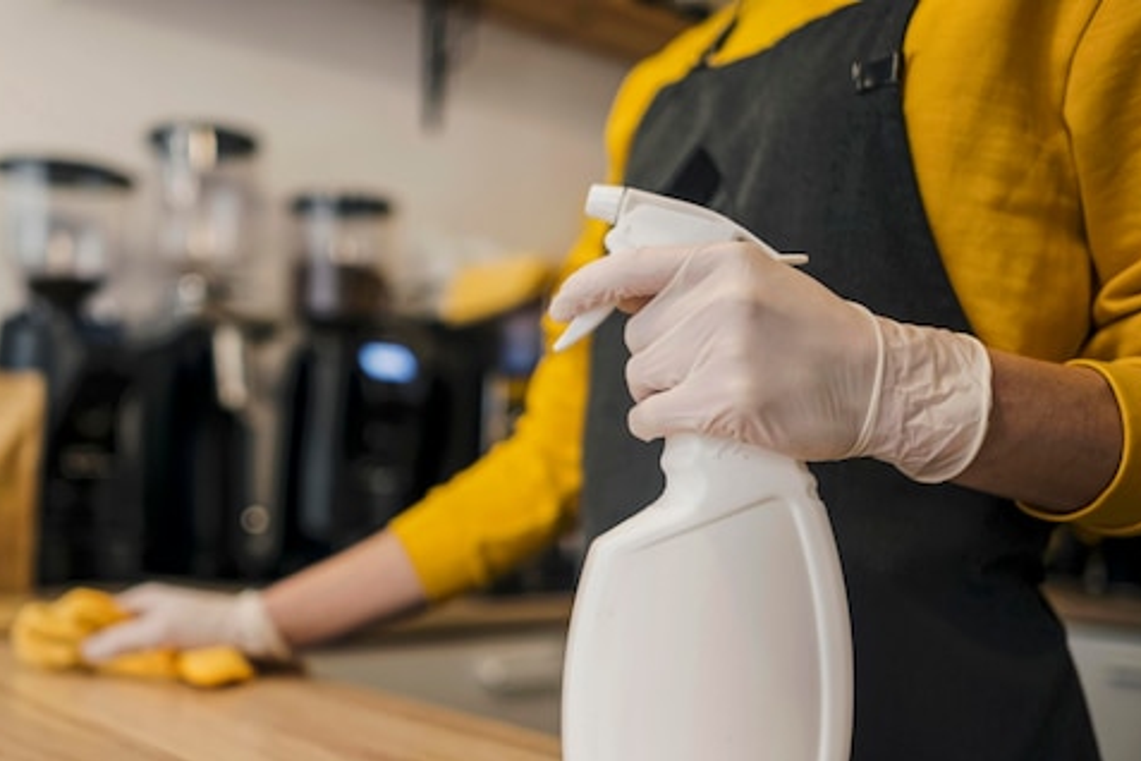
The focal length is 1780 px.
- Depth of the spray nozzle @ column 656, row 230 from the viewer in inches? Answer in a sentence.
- The spray nozzle @ column 656, row 230 lies at roughly 30.6 inches from the camera.
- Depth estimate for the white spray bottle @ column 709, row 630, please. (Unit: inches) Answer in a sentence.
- The range from the camera to the white spray bottle @ column 709, row 630 is 30.0 inches.
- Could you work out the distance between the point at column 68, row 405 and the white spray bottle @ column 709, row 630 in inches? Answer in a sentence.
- The Euclidean distance from the point at column 68, row 405 to the white spray bottle @ column 709, row 630 measures 37.3 inches.
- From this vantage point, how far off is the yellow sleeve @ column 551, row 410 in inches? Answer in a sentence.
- The distance between the lens and the yellow sleeve @ column 551, row 410 is 45.5 inches.
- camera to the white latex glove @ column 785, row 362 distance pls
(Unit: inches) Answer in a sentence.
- In camera coordinates, the white latex glove @ column 785, row 362 has a depth of 29.6 inches.
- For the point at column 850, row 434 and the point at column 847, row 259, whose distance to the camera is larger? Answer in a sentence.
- Comparing how far the point at column 850, row 434 and the point at column 847, row 259 are from the camera, the farther is the point at column 847, row 259.
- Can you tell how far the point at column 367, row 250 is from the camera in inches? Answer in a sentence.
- The point at column 367, row 250 lies at roughly 76.5 inches from the camera.
